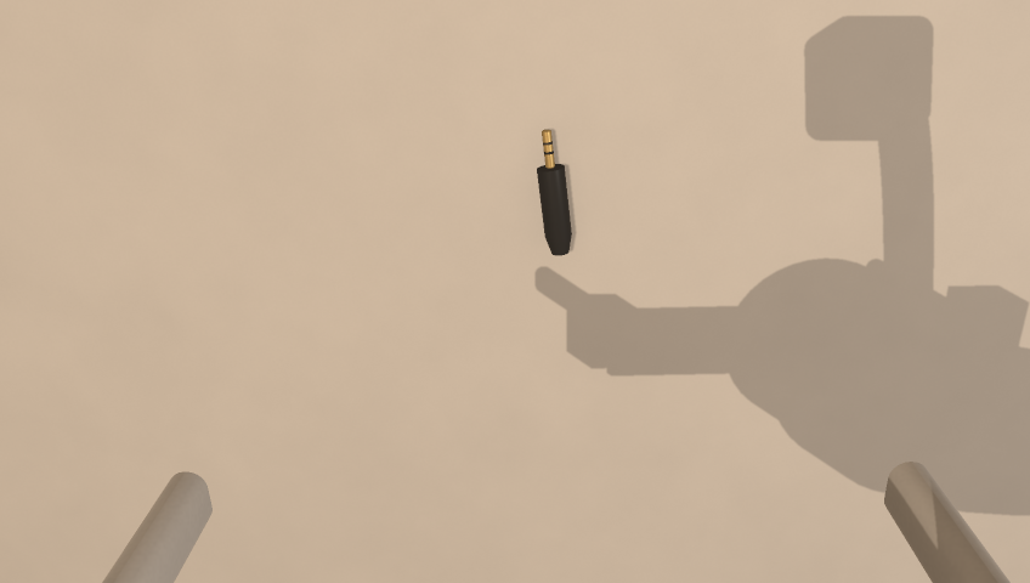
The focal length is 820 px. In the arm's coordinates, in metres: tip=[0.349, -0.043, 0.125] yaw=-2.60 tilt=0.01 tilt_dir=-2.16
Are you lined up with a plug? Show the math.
Plug: at (554, 201)
Going straight down, the gripper lands at: (532, 173)
Offset right in the image ≈ 0.008 m
Offset up in the image ≈ -0.008 m
Image right, in the arm's axes = (cos(yaw), sin(yaw)) = (cos(-2.60), sin(-2.60)) = (-0.857, -0.516)
Image up, in the arm's axes = (-sin(yaw), cos(yaw)) = (0.516, -0.857)
Move = offset right · image right + offset up · image up = 0.008 · (-0.857, -0.516) + (-0.008) · (0.516, -0.857) = (-0.011, 0.003) m
New position = tip + move = (0.349, -0.043) + (-0.011, 0.003) = (0.338, -0.040) m
Distance to move = √((-0.011)² + 0.003²) = 0.011 m
Lined up (within 0.02 m)? 0.011 < 0.02, so yes
